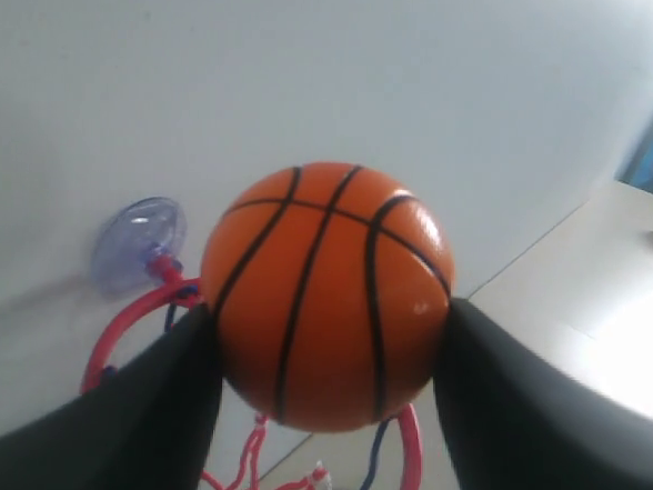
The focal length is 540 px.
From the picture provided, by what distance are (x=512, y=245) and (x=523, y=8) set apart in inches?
18.82

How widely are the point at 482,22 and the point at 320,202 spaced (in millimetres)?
302

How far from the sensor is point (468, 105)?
406 millimetres

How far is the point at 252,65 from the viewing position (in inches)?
7.99

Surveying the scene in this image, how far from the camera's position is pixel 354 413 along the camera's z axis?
11.2cm

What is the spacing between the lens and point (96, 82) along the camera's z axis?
6.17 inches

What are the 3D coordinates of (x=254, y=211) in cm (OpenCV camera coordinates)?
(-1.5, -0.7, 11.1)

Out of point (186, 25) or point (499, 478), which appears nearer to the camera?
point (499, 478)

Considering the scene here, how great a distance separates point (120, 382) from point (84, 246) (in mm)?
113

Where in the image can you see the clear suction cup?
(139, 240)

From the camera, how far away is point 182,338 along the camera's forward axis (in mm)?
96

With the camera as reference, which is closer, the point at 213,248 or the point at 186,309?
the point at 213,248

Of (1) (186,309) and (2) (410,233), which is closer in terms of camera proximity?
(2) (410,233)

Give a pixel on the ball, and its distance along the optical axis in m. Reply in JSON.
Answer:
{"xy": [325, 297], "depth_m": 0.102}

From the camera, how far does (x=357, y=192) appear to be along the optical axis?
0.111 metres

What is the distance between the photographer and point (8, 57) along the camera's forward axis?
13.5 centimetres

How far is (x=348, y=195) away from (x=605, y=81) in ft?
2.857

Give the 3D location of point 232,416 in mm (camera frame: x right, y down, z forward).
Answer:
(-55, 99, 325)

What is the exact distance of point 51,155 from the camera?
0.157m
